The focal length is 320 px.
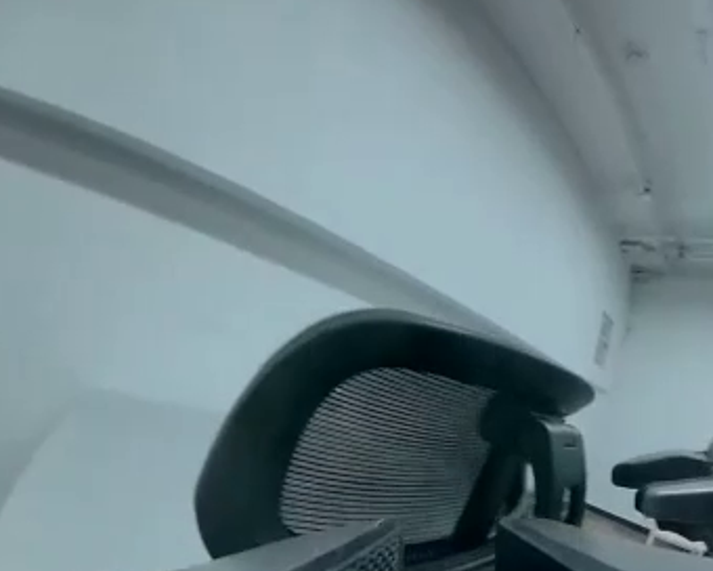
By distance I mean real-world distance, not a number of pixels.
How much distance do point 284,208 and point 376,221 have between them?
1.178 ft

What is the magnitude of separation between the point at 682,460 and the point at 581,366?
8.538 feet

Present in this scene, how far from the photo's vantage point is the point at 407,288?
1457mm

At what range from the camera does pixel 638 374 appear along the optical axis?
240.7cm

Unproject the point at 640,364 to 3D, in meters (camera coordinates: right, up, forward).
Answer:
(3.006, -0.706, 2.432)

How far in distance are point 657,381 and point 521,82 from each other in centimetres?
310.0

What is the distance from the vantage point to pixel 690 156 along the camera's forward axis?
153.3cm

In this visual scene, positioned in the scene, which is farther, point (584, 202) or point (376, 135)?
point (584, 202)

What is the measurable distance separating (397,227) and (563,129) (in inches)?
66.36

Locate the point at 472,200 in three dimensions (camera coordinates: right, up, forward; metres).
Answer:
(0.557, 0.445, 1.534)

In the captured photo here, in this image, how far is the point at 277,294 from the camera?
1.23m

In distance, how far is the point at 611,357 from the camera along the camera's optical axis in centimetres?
252.6

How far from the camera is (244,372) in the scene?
3.815 ft

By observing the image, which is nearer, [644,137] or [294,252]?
[294,252]

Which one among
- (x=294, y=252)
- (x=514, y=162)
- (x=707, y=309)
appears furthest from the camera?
(x=707, y=309)

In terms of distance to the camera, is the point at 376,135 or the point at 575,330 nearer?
the point at 376,135

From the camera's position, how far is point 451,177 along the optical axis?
146.9 centimetres

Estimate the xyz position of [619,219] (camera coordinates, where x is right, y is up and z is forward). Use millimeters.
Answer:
(2341, 760, 2331)

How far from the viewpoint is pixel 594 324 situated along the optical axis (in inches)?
88.78

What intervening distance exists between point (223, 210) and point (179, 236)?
0.17 meters

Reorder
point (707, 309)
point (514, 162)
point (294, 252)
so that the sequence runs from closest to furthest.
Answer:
point (294, 252)
point (514, 162)
point (707, 309)

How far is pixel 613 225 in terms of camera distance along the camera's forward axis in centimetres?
240.8

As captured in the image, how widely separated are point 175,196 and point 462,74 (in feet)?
4.61
